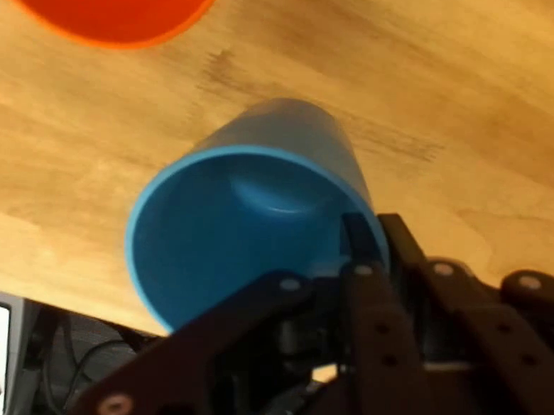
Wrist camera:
> Is point (33, 59) more in the foreground than point (545, 255)?
Yes
> Which is nearest the camera out of point (516, 41) and point (503, 223)?
Point (516, 41)
> How far is point (136, 54) from where the picture was taken?
About 26.0 cm
> What's the z-distance of point (144, 134) from the camera?
About 28.8 cm
> How much distance separates the camera from point (8, 103)?
About 28.0 cm
> Point (136, 54) from point (8, 103), distance?
About 7.9 cm
